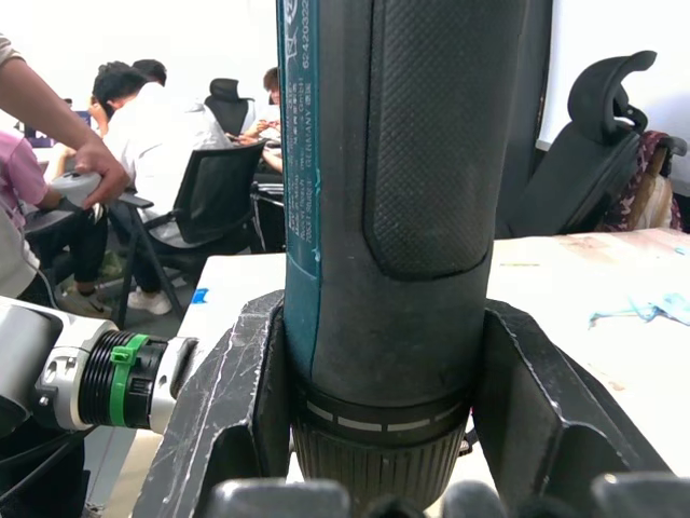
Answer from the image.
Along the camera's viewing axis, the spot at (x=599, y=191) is 74 centimetres out.
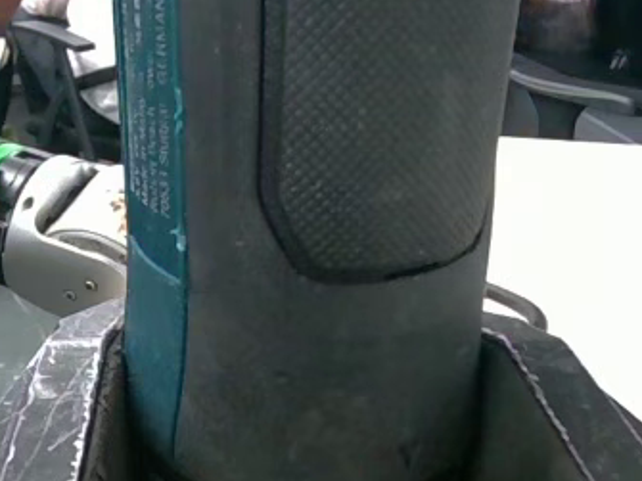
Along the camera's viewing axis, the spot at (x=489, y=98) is 7 centimetres out.
